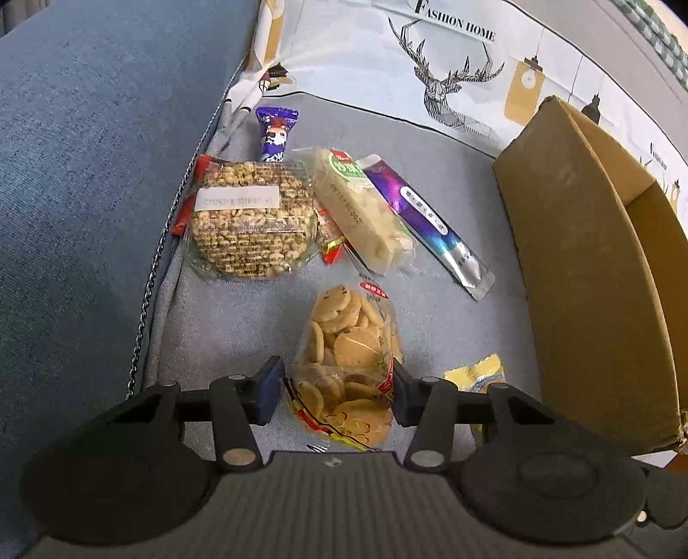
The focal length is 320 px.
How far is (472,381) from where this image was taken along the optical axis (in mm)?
160

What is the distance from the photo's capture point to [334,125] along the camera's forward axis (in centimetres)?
30.3

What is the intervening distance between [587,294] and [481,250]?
0.364 ft

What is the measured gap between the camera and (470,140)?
0.360 meters

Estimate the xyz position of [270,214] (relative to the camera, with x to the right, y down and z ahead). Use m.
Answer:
(-0.041, -0.046, 0.197)

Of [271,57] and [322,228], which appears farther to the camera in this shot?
[271,57]

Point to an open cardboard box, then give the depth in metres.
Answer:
(602, 267), 0.182 metres

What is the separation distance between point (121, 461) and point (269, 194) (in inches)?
6.93

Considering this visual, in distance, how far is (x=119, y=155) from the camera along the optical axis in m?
0.101

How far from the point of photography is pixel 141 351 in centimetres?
14.9

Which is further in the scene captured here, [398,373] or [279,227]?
[279,227]

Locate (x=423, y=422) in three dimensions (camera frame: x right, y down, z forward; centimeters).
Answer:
(2.3, 3.5, 7.5)

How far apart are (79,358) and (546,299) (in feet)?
1.063

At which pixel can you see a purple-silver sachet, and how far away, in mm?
[434, 232], 260 mm

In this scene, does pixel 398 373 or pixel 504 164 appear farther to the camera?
pixel 504 164

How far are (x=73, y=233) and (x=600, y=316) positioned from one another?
30.8cm

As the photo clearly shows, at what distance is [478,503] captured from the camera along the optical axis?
0.044 m

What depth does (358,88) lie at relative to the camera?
352 millimetres

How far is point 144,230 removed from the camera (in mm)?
140

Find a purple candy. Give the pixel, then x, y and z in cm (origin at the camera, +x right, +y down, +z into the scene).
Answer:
[275,133], at (-4.9, -12.6, 23.7)

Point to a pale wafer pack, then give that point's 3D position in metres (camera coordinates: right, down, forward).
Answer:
(366, 214), at (0.021, -0.050, 0.216)

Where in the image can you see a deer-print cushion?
(430, 56)

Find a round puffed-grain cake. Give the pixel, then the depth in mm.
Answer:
(252, 224), 193 mm
